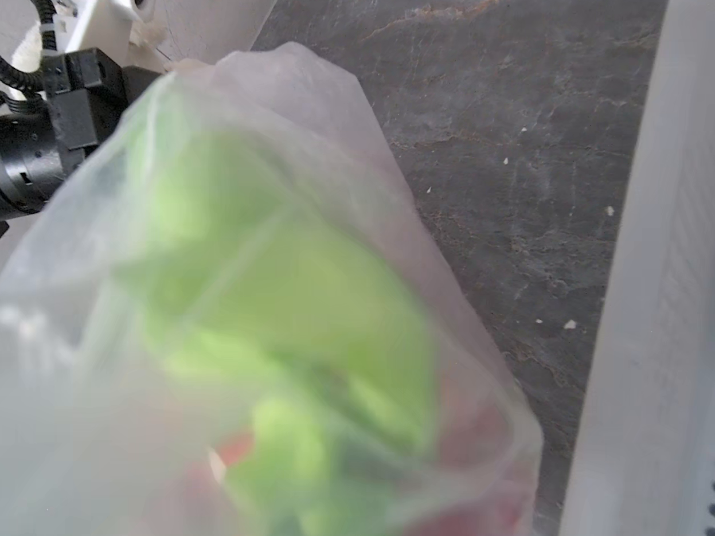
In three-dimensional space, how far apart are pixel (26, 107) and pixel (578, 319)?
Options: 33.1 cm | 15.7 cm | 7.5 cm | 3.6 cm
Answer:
33.1 cm
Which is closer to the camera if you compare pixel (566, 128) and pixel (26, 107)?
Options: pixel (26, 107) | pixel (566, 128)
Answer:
pixel (26, 107)
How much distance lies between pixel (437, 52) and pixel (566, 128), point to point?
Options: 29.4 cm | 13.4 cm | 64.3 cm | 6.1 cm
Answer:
13.4 cm
